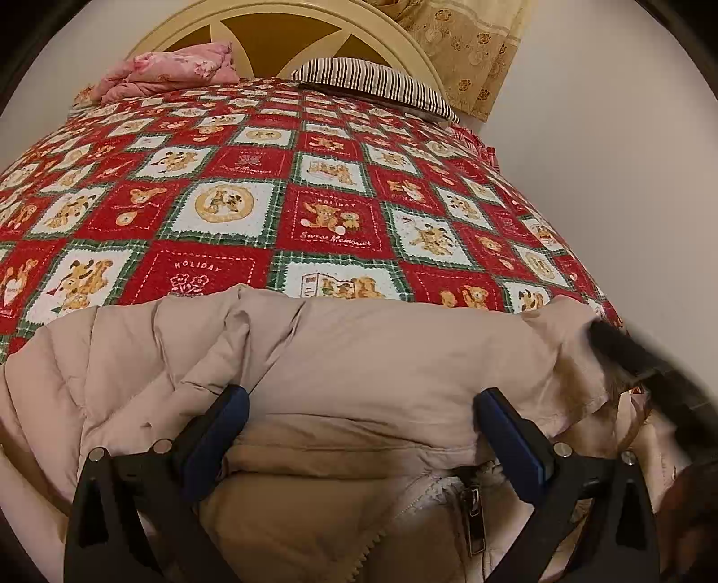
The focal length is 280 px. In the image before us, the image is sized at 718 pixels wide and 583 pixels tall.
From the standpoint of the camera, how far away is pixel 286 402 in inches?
3.34

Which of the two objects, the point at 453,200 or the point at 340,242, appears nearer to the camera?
the point at 340,242

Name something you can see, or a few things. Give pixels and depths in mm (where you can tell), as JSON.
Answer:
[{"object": "quilt", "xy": [332, 224], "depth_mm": 197}, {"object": "beige padded jacket", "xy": [382, 359]}]

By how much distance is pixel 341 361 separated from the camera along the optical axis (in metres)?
0.090

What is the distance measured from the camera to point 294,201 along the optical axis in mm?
202

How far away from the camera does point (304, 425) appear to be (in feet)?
0.270

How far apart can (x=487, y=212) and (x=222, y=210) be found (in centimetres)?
32.6

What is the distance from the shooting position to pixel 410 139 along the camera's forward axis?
49.7 centimetres

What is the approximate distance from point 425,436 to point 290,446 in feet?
0.148

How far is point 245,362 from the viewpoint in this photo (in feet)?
0.285

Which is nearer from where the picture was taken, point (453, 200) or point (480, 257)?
point (480, 257)

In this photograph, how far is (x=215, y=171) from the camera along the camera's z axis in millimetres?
204

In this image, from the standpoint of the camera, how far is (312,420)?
8.3 centimetres

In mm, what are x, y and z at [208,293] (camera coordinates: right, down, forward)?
(-80, -7, 127)

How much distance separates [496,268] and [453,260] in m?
0.054

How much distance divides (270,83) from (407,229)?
94.4cm

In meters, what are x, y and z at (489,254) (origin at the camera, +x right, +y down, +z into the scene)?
(0.129, -0.053, 0.254)

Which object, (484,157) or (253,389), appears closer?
(253,389)
